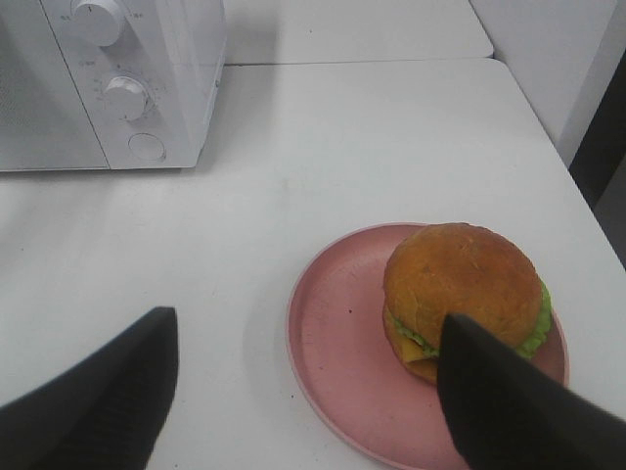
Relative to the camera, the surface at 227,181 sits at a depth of 525 millimeters.
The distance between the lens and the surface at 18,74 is 445 millimeters.
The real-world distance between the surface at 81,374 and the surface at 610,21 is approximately 525 millimeters.
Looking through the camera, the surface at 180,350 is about 388 millimeters away.
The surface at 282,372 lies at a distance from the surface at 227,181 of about 230 millimeters.
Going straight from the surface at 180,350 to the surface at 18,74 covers 289 millimeters.
